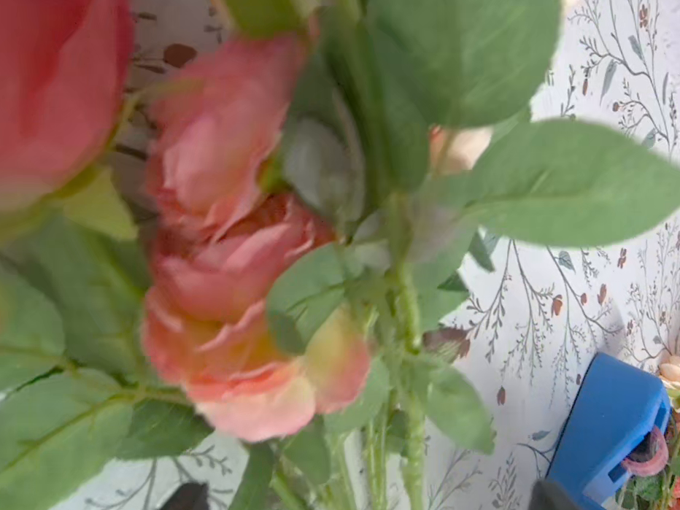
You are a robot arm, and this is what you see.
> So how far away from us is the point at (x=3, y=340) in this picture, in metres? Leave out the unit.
0.121
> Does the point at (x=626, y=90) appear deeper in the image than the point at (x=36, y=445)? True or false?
true
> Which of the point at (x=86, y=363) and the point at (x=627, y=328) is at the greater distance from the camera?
point at (x=627, y=328)
